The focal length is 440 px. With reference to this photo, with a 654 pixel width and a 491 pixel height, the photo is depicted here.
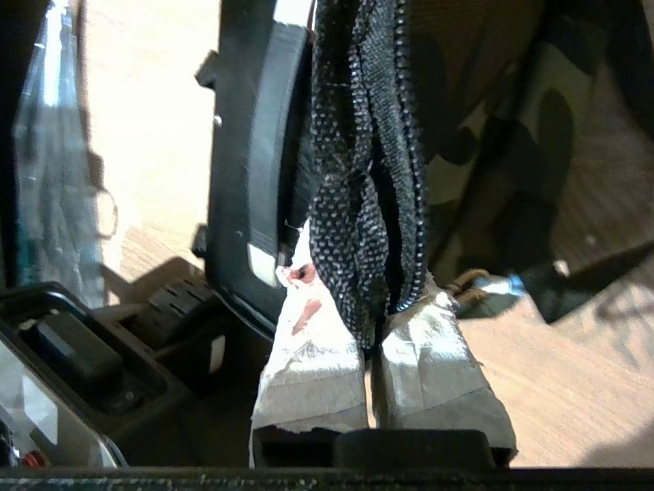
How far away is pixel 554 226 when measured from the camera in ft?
1.134

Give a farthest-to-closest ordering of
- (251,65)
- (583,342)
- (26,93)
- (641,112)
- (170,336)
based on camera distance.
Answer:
(26,93)
(170,336)
(583,342)
(641,112)
(251,65)

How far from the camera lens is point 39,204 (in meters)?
0.709

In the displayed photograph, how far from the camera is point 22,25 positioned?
64.5cm

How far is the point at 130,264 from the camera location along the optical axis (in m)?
0.697

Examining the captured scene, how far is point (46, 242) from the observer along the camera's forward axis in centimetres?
72.2

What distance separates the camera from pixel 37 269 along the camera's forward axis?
29.29 inches

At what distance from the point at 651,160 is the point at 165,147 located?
525mm

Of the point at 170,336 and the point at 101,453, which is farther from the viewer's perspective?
the point at 170,336

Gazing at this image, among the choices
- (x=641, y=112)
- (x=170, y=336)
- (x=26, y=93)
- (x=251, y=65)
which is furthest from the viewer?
(x=26, y=93)

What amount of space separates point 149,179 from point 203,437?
15.08 inches

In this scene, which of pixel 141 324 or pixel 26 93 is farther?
pixel 26 93

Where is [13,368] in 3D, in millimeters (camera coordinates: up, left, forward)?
(-109, 279, 382)

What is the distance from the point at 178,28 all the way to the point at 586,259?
495 mm

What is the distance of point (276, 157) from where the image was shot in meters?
0.248

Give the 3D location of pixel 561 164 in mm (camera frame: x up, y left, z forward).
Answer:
(60, -173, 327)

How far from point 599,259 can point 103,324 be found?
1.452 feet

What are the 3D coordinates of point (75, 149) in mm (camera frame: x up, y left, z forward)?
(148, 390, 672)

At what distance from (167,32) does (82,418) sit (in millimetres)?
440

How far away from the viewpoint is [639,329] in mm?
330

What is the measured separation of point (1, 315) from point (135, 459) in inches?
8.27

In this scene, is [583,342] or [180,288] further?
[180,288]

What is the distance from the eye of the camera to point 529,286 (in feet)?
1.189
